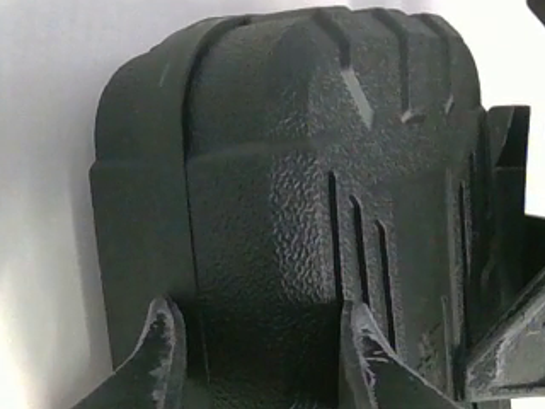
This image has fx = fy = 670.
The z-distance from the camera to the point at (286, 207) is 14.2 cm.
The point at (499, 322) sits 22.1 cm from the camera.
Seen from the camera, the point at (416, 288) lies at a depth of 18.7 cm.
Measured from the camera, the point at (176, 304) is 15.2 cm away.
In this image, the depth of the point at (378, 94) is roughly 17.1 cm.
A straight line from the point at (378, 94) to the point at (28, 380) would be 11.3 cm long.
